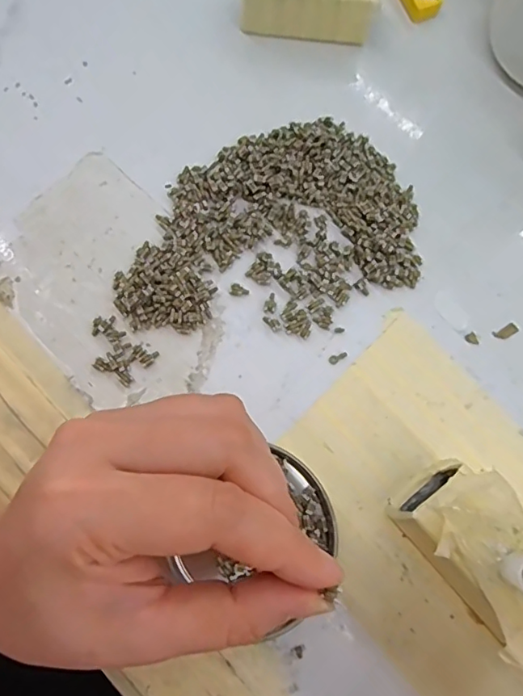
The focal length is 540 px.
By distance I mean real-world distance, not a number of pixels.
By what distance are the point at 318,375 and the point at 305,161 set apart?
4.10 inches

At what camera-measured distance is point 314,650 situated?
21.6cm

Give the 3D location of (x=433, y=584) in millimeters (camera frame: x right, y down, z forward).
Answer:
(73, 100, 228)

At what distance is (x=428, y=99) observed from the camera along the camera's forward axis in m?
0.294

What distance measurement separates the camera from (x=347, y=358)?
251 millimetres

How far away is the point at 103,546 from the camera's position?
13.3 cm

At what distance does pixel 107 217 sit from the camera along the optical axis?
262mm

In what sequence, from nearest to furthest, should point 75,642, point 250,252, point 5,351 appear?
point 75,642 → point 5,351 → point 250,252

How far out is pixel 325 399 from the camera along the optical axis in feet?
0.807

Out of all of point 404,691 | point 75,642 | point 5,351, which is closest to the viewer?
point 75,642

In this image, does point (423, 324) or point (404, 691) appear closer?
point (404, 691)

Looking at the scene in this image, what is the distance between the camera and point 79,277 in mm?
253

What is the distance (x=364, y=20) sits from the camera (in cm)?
28.2

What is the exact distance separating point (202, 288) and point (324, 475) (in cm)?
10.0

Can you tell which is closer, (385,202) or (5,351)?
(5,351)

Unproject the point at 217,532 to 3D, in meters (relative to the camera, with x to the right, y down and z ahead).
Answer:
(-0.011, 0.047, 0.136)

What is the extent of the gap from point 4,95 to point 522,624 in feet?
1.087

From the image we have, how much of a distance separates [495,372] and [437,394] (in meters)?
0.029

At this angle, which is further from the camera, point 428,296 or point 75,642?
point 428,296

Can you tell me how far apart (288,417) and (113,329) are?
0.290ft

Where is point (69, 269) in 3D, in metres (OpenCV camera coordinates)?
(-0.090, -0.037, 0.253)

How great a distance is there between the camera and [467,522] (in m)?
0.202

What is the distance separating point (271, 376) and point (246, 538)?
114mm
